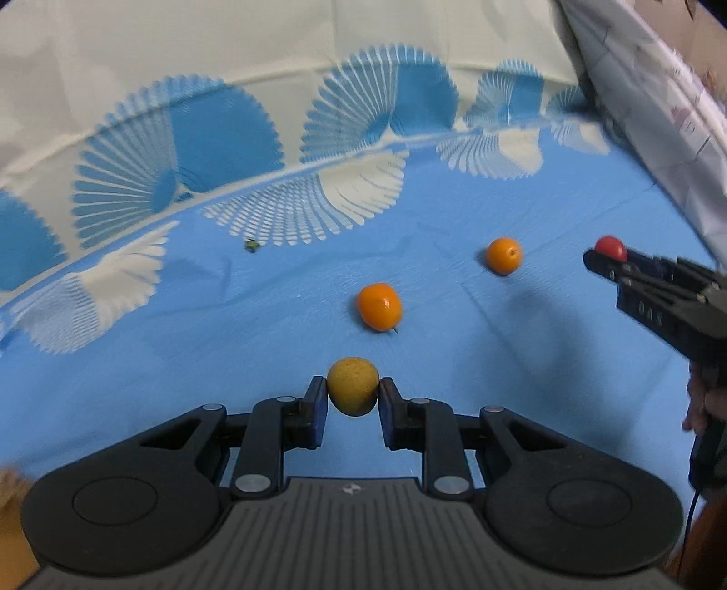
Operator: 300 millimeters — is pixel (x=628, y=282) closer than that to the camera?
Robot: yes
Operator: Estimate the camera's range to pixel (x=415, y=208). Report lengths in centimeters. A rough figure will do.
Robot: Pixel (x=415, y=208) sits about 37 centimeters away.
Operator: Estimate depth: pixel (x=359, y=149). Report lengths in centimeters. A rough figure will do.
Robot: Pixel (x=359, y=149) sits about 43 centimeters away.
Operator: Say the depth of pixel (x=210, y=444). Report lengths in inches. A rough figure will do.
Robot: 3 inches.
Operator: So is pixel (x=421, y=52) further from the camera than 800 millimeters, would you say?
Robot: no
